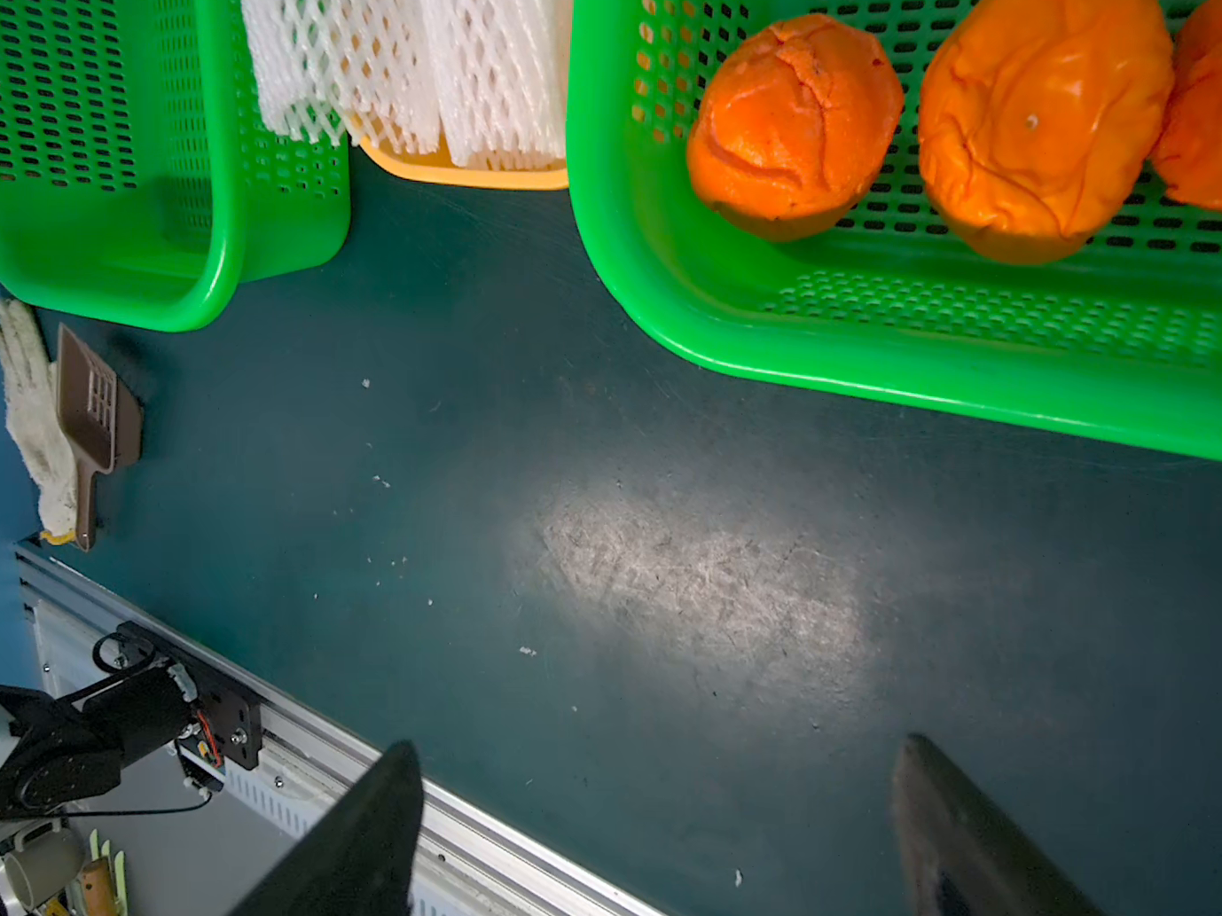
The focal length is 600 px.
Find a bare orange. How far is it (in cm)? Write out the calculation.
Pixel: (1047, 82)
Edges: (935, 57), (1143, 161)
Size in pixels = √((1143 - 935)² + (161 - 57)²) = 233 px
Real size ≈ 6.4 cm
Depth = focal length × real size / size in pixels = 600 × 6.4 / 233 = 16.5 cm
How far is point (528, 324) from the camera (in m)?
0.328
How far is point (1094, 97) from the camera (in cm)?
16.3
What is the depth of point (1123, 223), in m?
0.210
